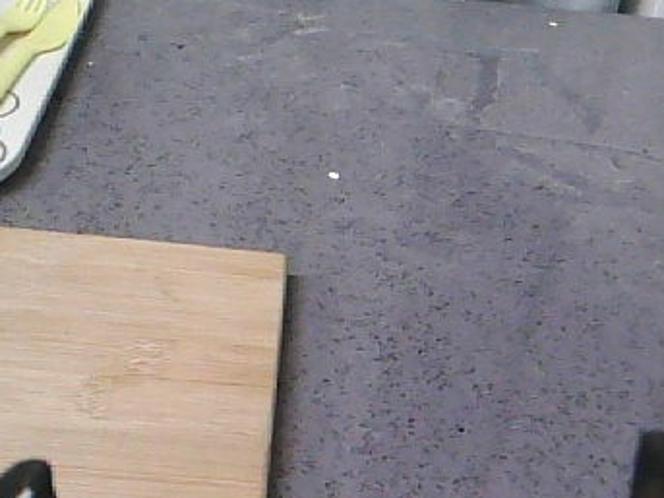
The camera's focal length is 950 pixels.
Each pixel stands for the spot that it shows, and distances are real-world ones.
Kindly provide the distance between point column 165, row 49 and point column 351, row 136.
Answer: approximately 5.8 inches
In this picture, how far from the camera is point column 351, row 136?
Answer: approximately 22.1 inches
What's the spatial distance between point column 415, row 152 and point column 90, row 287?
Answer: approximately 8.7 inches
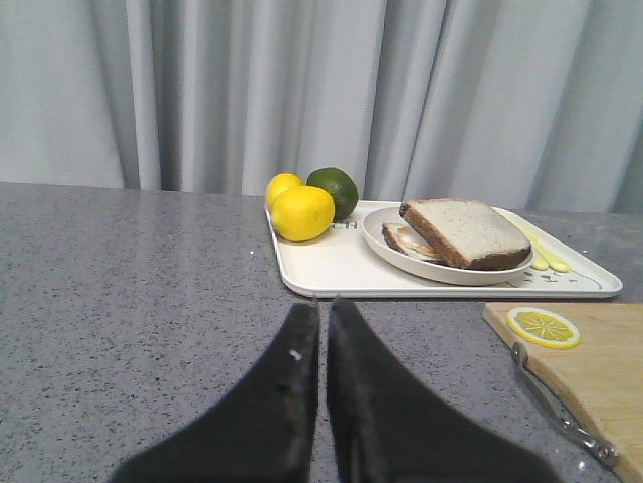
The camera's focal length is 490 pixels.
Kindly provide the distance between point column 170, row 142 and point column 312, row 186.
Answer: approximately 9.1 inches
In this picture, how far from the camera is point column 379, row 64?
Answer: approximately 28.1 inches
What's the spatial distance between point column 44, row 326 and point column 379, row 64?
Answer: approximately 21.2 inches
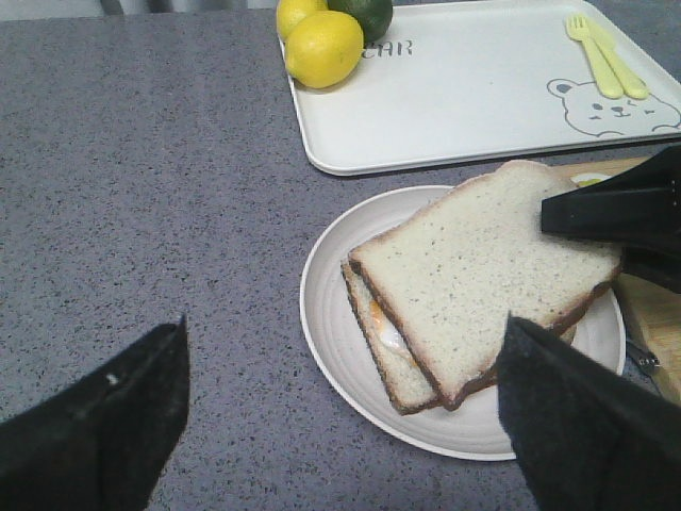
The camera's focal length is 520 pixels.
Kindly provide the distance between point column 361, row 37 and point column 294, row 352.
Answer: approximately 12.6 inches
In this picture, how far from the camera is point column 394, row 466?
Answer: approximately 11.2 inches
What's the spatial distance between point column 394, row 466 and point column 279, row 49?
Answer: approximately 17.3 inches
